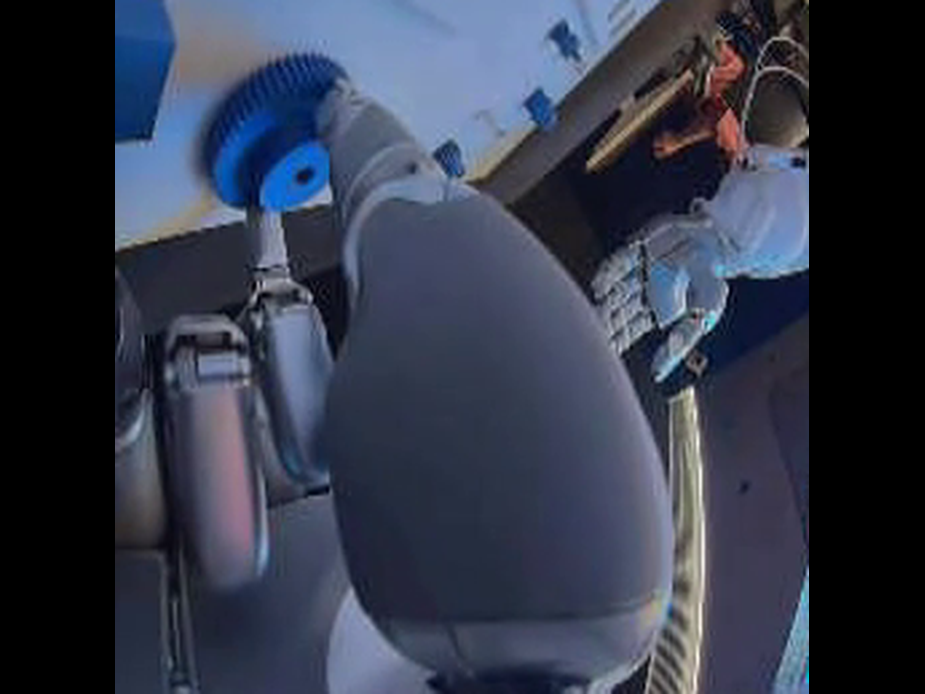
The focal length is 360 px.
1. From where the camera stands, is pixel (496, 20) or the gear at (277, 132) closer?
gear at (277, 132)
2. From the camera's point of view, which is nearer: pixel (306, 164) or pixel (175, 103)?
pixel (175, 103)
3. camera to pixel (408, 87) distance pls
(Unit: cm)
15
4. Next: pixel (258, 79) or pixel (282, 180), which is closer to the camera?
pixel (258, 79)
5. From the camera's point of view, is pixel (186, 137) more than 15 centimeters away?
Nope.
